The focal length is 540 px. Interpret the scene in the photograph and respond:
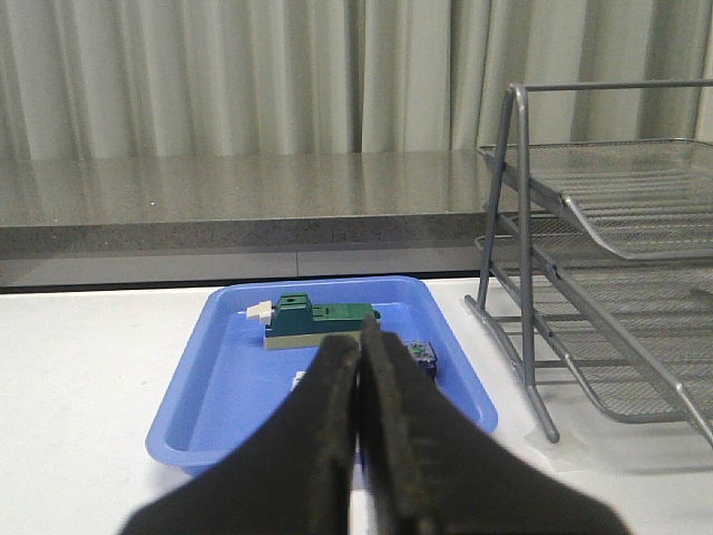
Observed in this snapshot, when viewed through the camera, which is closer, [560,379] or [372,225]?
[560,379]

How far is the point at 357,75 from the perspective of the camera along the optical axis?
50.73 inches

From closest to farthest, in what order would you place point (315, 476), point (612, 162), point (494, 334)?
point (315, 476) < point (494, 334) < point (612, 162)

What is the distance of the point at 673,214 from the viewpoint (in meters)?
0.47

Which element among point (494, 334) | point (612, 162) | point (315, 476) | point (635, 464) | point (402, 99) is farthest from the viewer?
point (402, 99)

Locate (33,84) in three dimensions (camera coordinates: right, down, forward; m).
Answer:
(-0.731, -0.358, 1.245)

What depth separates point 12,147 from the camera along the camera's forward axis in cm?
130.9

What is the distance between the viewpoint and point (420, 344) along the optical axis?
52.1 cm

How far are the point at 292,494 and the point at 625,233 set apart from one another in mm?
406

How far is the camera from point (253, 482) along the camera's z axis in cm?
6.5

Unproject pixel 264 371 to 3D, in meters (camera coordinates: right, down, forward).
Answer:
(-0.091, 0.126, 0.537)

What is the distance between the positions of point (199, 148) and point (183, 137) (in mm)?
47

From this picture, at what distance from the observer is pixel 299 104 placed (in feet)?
4.22

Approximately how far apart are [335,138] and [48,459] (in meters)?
1.00

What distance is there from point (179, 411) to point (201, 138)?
39.98 inches

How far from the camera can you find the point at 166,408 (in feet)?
1.43

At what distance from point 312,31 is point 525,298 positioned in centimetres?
98.2

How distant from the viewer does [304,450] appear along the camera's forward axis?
73 millimetres

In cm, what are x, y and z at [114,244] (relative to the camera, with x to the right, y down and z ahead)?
(-32.6, 0.3, 73.6)

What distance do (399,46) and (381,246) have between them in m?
0.69

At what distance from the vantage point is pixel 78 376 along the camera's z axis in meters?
0.55

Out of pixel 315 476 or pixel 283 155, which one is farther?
pixel 283 155

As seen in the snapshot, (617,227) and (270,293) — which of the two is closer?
(617,227)
